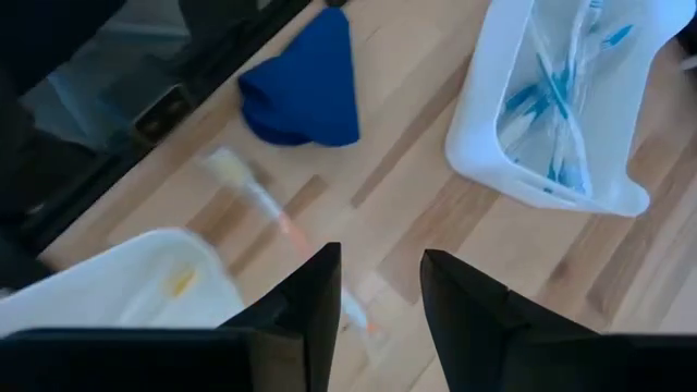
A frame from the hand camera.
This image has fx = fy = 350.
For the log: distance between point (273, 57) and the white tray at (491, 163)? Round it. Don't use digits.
seventeen centimetres
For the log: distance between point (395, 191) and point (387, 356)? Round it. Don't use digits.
thirteen centimetres
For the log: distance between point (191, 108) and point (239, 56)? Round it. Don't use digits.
six centimetres
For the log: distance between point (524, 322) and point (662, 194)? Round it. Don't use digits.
forty-two centimetres
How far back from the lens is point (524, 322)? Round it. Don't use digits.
six centimetres
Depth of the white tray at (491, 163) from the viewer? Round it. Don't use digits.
twenty-five centimetres
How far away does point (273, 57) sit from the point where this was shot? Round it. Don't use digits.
twenty-five centimetres
